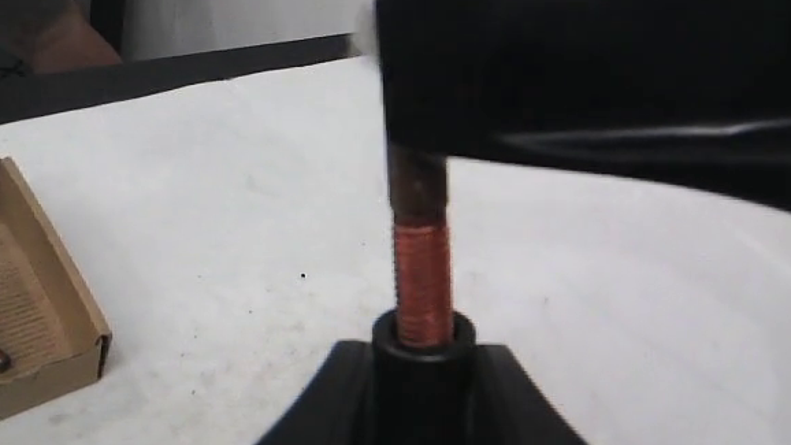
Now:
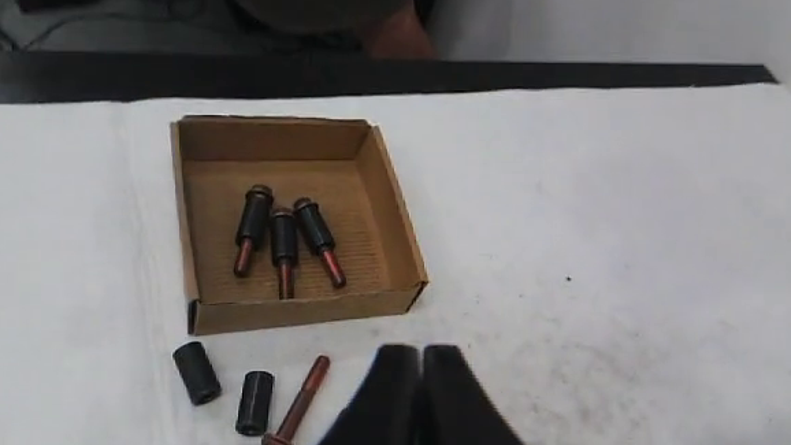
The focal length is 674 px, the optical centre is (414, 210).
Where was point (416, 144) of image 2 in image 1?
[84, 168]
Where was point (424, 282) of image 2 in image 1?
[106, 336]
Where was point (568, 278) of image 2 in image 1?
[303, 275]
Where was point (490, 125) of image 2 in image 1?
[179, 127]
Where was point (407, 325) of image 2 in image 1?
[104, 394]
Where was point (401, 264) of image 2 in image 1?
[77, 322]
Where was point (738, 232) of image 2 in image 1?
[465, 180]
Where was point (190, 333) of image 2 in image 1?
out of view
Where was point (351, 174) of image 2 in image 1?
out of view
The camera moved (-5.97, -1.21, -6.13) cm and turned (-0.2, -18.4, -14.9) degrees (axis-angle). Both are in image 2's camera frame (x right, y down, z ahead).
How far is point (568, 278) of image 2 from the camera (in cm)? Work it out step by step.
In image 1: (303, 275)
Lens distortion: small
Without the rotation = (303, 275) rotated by (0.2, 18.4, 14.9) degrees = (506, 270)
Parallax in x = 506 − 568 = -62 px
Pixels from centre = 506 − 414 = 92 px
Depth = (focal length × move right − pixels from centre × move ahead) ÷ parallax = (674 × (-5.97) − 92 × (-6.13)) ÷ (-62) = (-4023.78 − (-563.96)) ÷ (-62) = -3459.82 ÷ (-62) = 55.8 cm
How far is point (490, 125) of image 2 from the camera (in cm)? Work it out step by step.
In image 1: (179, 127)
Lens distortion: small
Without the rotation = (179, 127) rotated by (0.2, 18.4, 14.9) degrees = (430, 101)
Parallax in x = 430 − 490 = -60 px
Pixels from centre = 430 − 414 = 16 px
Depth = (focal length × move right − pixels from centre × move ahead) ÷ parallax = (674 × (-5.97) − 16 × (-6.13)) ÷ (-60) = (-4023.78 − (-98.08)) ÷ (-60) = -3925.7 ÷ (-60) = 65.4 cm
